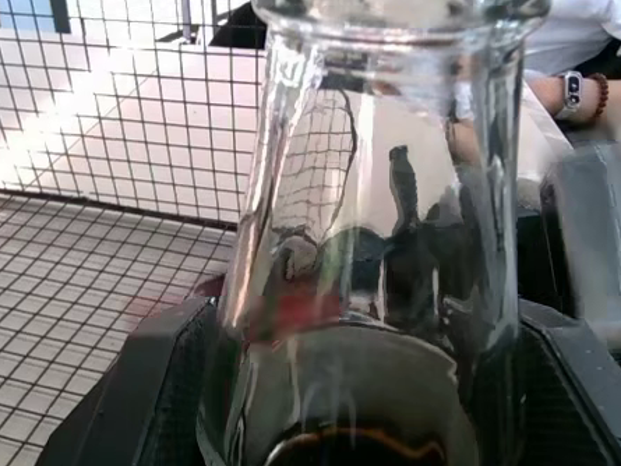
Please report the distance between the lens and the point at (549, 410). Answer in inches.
It's roughly 2.7 in from the lens.
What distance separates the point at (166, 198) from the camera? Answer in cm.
It's about 35.0 cm away.
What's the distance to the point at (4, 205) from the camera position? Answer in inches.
13.4 in from the camera.
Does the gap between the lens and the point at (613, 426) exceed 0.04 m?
Yes
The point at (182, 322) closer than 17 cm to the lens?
Yes
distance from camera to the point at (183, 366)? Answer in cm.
Maybe 7.2 cm.
